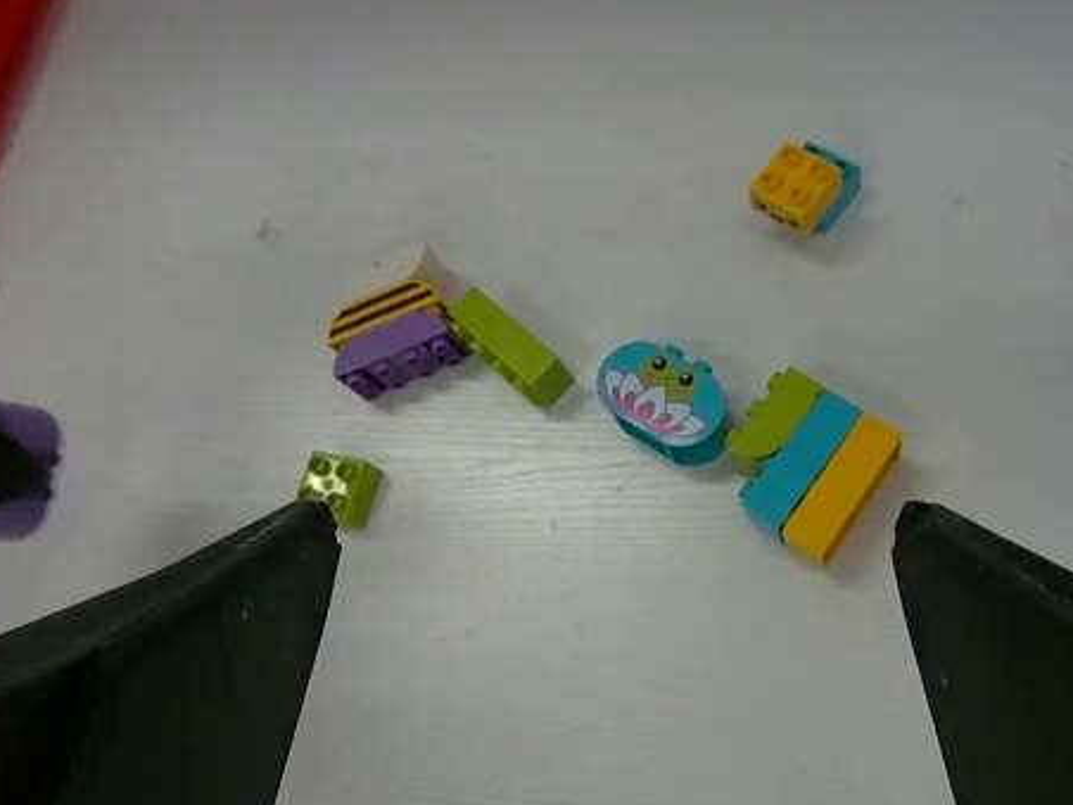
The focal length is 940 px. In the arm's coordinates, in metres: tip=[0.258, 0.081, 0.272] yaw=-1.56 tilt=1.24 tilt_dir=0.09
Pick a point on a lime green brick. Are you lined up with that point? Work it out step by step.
Lime green brick: at (345, 483)
Spot straight below the gripper: (764, 669)
Gap right in the picture ≈ -0.196 m
Gap up in the picture ≈ 0.089 m
Picture right, in the arm's axes = (cos(yaw), sin(yaw)) = (cos(-1.56), sin(-1.56)) = (0.011, -1.000)
Picture up, in the arm's axes = (-sin(yaw), cos(yaw)) = (1.000, 0.011)
Move = gap right × picture right + gap up × picture up = -0.196 × (0.011, -1.000) + 0.089 × (1.000, 0.011) = (0.087, 0.197) m
Goal = tip + move = (0.258, 0.081) + (0.087, 0.197) = (0.345, 0.278) m
Distance to move = √(0.087² + 0.197²) = 0.215 m
Lined up (within 0.02 m)? 0.215 ≥ 0.02, so no
